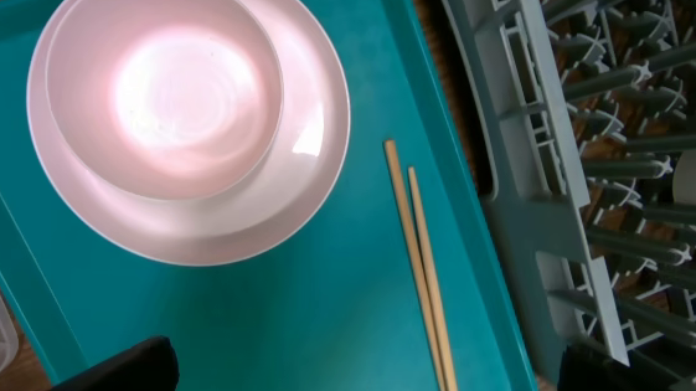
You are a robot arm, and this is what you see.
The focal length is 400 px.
Q: Swinging the camera left or right would put the bowl at [165, 82] farther from the centre of view. Which is it?
A: right
Q: In standard image coordinates, is the x value of the bowl at [165, 82] greater than half the image width?
A: no
